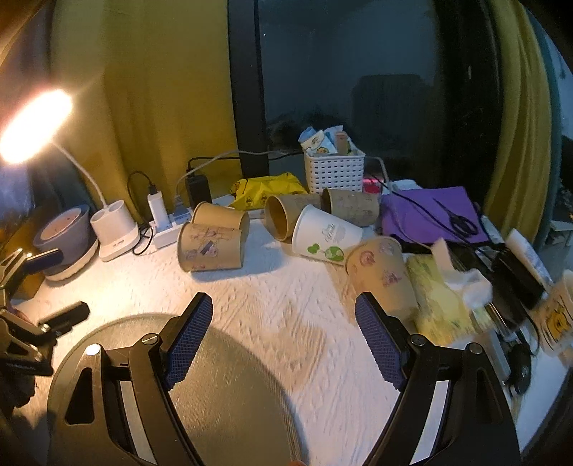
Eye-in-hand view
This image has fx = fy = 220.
Compute the norm of the vector from the white basket at (335, 172) to the brown sticker cup at (383, 276).
Answer:
~216mm
How far do you reckon the spot at pixel (187, 302) is from the spot at pixel (333, 343)?
Answer:
~182mm
Out of the brown sticker cup at (383, 276) and the white basket at (335, 172), which one is the farther away?
Answer:
the white basket
Say which is nearer to the lens: the spot at pixel (400, 333) or the spot at pixel (218, 326).
Answer:
the spot at pixel (400, 333)
Distance of the spot at pixel (400, 333) relative to the spot at pixel (218, 326)?
Answer:
~201mm
Checking: how far is the spot at pixel (429, 287) from my camera right now?
Answer:
~186mm
